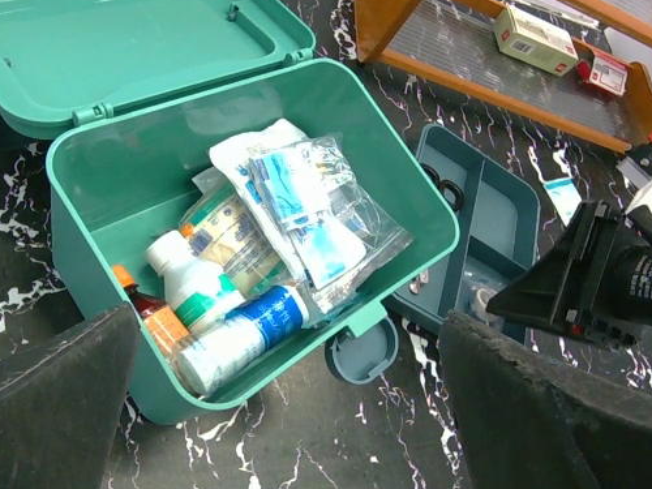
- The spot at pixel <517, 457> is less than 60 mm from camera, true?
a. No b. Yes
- a
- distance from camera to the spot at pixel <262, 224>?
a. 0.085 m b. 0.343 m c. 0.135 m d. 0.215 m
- b
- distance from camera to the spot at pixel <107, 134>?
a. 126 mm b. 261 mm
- b
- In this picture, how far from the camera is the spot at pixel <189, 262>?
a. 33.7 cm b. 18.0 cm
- a
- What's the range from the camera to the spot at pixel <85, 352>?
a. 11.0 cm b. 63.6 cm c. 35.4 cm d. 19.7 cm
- a
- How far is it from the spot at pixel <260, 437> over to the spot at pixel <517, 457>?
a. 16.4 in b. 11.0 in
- b
